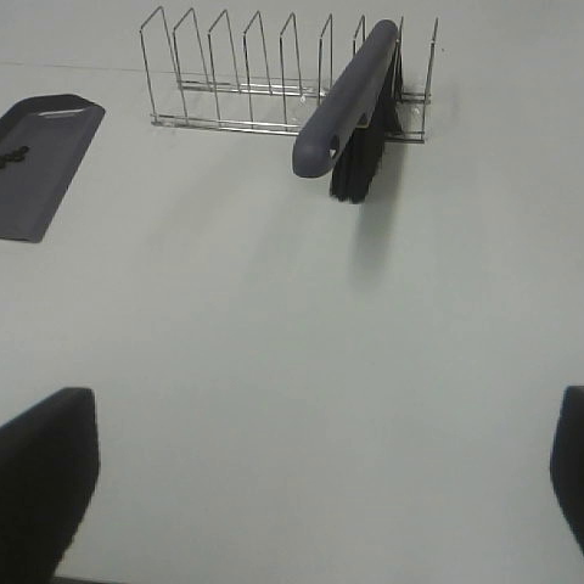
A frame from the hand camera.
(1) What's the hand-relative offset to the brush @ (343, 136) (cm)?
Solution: Right by 1.9 centimetres, up by 0.7 centimetres, forward by 33.8 centimetres
